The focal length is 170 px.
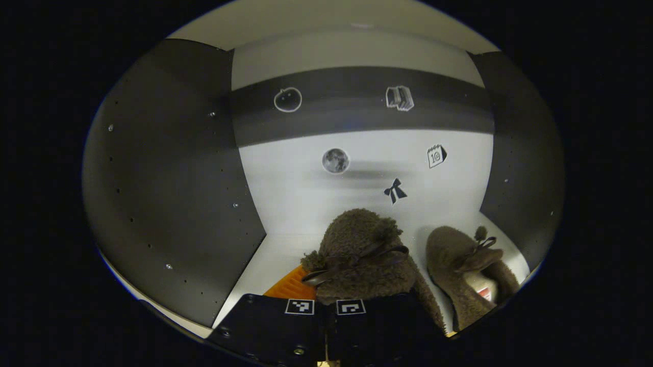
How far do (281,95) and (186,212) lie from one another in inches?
8.62

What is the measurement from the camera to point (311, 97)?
0.666ft

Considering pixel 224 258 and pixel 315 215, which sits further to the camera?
pixel 315 215

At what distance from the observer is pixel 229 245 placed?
198 mm

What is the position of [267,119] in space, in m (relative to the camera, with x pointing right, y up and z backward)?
(-0.089, 0.116, -0.218)

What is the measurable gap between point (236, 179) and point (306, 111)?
0.163 metres

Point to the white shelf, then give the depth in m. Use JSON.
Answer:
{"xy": [265, 254], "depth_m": 0.262}

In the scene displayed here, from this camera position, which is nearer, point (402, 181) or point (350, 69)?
point (350, 69)

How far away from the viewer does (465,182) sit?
24.0 centimetres

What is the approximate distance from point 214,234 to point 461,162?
0.427 m

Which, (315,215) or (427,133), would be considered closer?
(427,133)

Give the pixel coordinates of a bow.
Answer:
[360, 257]

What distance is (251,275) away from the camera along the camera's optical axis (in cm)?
21.0

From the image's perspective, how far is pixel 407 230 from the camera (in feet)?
0.924

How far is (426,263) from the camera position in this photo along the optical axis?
0.634ft

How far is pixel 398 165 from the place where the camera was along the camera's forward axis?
23.9cm

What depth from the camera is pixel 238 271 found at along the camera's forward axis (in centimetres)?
20.0

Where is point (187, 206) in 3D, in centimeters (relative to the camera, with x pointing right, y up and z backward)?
(-15.5, -2.6, -13.3)

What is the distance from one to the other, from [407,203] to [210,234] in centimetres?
31.6
